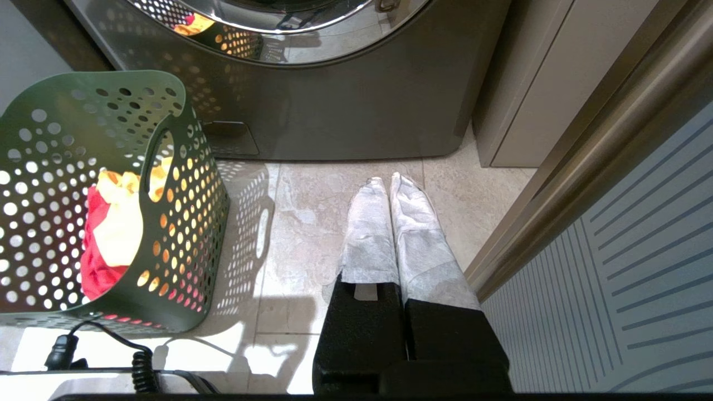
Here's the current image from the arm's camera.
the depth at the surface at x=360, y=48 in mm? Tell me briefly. Roughly 556 millimetres.
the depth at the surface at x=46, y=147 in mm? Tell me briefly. Roughly 583 millimetres.
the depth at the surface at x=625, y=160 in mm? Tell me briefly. Roughly 236 millimetres.
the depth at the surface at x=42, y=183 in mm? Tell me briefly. Roughly 574 millimetres.
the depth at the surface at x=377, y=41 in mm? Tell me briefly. Roughly 547 millimetres.
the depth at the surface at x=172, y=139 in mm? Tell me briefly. Roughly 503 millimetres.
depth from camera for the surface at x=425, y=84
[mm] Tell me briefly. 635 millimetres, roughly.
